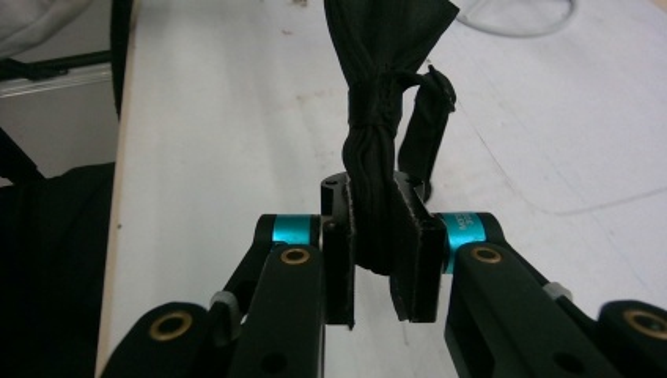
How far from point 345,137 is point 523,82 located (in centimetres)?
16.0

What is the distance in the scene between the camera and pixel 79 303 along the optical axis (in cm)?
34.2

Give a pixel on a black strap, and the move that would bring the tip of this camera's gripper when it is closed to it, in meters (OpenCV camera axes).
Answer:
[378, 148], offset (0.003, -0.017, -0.025)

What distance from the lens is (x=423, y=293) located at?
75 mm

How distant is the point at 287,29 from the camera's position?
0.336m

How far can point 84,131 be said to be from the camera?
1155 mm

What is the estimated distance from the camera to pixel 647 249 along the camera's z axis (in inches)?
8.08

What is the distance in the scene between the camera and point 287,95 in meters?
0.286

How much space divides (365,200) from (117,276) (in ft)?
0.632

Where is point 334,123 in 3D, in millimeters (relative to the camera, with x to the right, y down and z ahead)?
(1, -50, 267)

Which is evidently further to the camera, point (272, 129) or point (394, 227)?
point (272, 129)

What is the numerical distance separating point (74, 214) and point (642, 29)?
1.973 feet

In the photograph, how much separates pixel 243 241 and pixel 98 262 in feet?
0.793

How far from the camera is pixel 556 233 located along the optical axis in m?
0.212

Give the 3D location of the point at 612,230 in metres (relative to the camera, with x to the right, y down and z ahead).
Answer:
(0.175, 0.027, 0.212)

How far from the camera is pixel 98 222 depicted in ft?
1.223

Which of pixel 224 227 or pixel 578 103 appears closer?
pixel 224 227
